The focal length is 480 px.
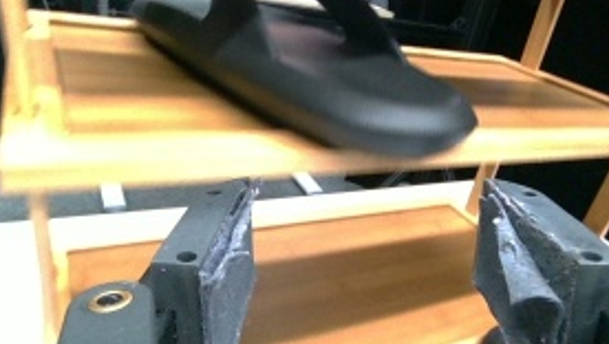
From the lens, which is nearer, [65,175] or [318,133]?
[65,175]

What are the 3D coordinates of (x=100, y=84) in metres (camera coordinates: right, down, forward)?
(-0.096, -0.041, 0.232)

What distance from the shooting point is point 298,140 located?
20.3cm

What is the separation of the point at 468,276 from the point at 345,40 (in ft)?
0.947

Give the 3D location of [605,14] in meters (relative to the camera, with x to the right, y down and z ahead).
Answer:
(0.757, -0.396, 1.178)

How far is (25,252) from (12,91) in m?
0.256

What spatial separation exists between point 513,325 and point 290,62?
0.143 m

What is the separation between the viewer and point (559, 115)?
13.70 inches

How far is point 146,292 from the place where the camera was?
6.9 centimetres

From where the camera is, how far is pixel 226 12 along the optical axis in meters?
0.231

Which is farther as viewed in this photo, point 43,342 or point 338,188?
point 338,188

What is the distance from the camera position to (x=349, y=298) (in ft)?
1.319

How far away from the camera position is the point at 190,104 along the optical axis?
231mm

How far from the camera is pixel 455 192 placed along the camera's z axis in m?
0.634

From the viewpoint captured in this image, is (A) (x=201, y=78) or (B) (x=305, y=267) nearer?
(A) (x=201, y=78)

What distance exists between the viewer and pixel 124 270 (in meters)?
0.390

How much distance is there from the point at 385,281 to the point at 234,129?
0.891 feet

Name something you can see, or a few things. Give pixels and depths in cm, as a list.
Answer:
- black sandal (323, 69): 20.0 cm
